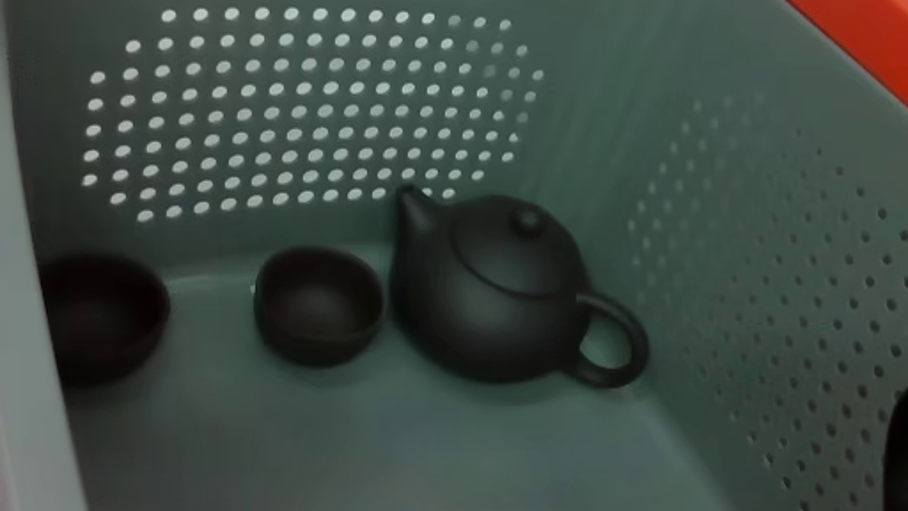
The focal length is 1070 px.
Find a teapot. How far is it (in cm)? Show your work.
Pixel: (488, 290)
Opposite edges: (390, 278), (606, 297)
Size in the image = √((606 − 390)² + (297 − 278)²) = 217 px
Physical size ≈ 8.3 cm
Depth = focal length × physical size ÷ size in the image = 1070 × 8.3 ÷ 217 = 40.9 cm
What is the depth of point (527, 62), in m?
0.407
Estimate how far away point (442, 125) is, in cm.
41.3
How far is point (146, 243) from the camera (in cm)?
38.6
